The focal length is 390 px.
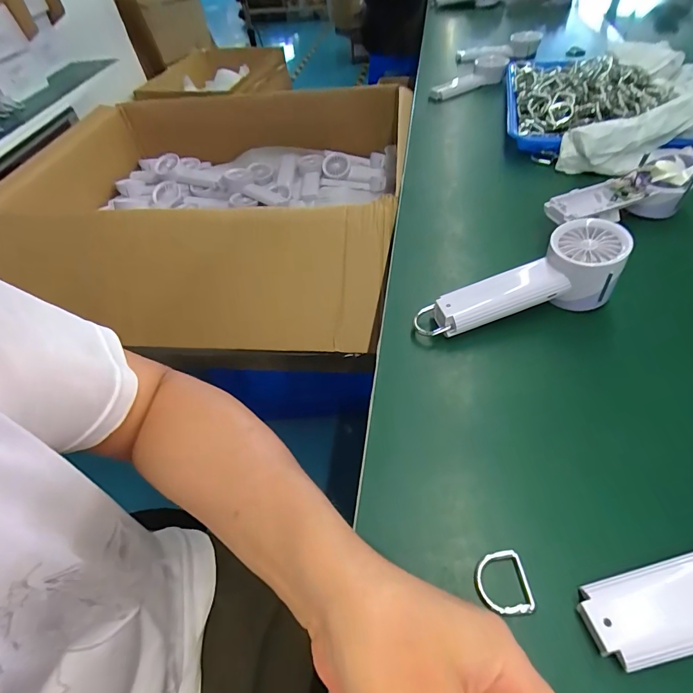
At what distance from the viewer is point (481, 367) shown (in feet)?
1.184

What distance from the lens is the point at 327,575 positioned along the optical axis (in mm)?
198

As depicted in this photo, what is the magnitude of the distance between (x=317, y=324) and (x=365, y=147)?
485 millimetres

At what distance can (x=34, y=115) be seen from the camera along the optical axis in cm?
101.9

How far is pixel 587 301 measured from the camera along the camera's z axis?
36.5 cm

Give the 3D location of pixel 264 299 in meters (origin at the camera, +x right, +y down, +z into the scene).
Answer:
(-0.147, -0.083, 0.700)

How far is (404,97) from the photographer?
75.3cm

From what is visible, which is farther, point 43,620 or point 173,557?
point 173,557

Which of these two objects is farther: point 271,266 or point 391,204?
point 271,266

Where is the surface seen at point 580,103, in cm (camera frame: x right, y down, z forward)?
(33.8, -35.1, 57.0)

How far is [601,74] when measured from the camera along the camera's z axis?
59.5 cm

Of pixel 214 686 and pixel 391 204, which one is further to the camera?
pixel 391 204

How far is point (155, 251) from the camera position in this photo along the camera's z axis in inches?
25.49

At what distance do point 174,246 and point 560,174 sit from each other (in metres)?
0.584

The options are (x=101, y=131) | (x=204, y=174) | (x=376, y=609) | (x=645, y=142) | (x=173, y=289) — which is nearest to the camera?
(x=376, y=609)

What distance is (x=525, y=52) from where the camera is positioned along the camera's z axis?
81.4 cm

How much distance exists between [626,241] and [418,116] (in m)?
0.512

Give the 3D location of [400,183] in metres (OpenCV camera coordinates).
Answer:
(0.075, -0.228, 0.551)

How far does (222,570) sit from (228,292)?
454 mm

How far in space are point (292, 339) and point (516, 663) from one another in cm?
60.7

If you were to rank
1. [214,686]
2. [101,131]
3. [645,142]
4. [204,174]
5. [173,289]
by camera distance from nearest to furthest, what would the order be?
[214,686], [645,142], [173,289], [204,174], [101,131]

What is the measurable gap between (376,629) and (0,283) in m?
0.299

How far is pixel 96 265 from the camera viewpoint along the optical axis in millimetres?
663
